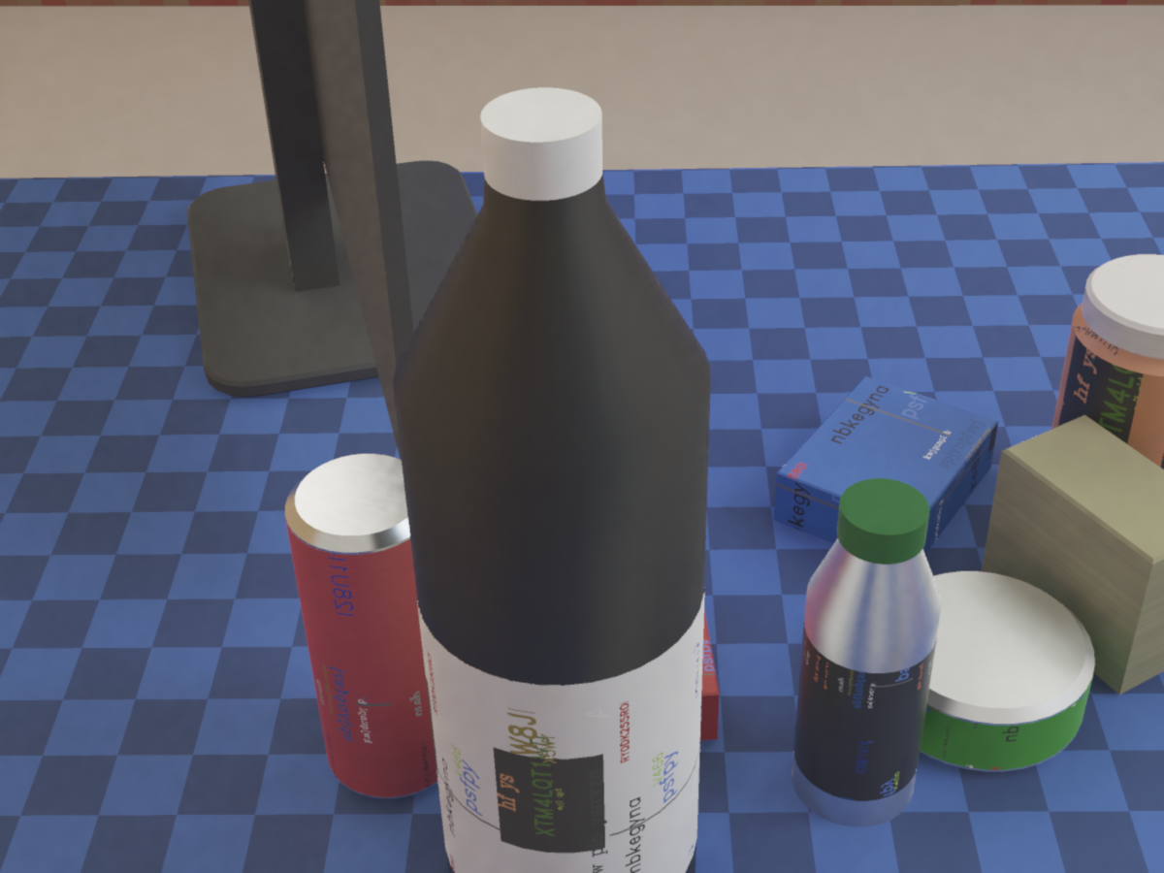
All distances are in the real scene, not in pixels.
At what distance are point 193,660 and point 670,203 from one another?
44.5cm

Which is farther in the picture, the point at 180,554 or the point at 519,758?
the point at 180,554

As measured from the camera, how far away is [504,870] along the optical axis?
0.518 meters

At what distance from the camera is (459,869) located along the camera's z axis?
1.778 feet

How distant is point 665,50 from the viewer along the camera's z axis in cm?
314.9

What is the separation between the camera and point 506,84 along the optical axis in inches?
119.86

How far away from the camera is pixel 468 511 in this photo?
42.9 centimetres

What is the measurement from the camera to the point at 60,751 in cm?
65.1

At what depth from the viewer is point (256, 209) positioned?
0.980 m

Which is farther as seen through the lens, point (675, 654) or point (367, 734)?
point (367, 734)

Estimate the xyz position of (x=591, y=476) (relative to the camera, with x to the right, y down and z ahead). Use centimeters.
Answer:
(0.2, 1.0, 41.6)

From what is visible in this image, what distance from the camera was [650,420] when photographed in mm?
419

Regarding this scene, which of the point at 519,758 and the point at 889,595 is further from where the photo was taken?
the point at 889,595

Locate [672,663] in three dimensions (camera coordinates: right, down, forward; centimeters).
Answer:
(2.7, 6.7, 47.6)

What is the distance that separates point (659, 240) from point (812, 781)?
43.1 centimetres

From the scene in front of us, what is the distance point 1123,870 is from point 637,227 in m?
0.502

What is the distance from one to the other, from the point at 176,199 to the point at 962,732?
2.035 ft
